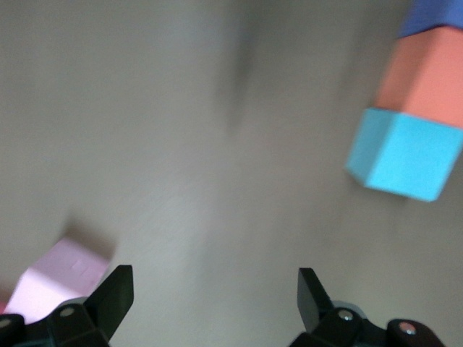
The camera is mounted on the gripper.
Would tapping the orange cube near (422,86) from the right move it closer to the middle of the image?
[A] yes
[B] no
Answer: [A] yes
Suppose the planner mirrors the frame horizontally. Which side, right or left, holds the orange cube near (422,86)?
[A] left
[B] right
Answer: [A] left
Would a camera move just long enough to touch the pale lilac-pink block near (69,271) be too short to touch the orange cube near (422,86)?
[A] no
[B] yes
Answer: [A] no
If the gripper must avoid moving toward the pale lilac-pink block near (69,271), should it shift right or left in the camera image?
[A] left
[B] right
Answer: [B] right
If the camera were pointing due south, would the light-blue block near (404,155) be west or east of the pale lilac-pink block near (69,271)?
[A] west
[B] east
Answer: [A] west
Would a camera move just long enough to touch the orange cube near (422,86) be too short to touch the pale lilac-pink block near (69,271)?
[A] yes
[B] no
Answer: [A] yes
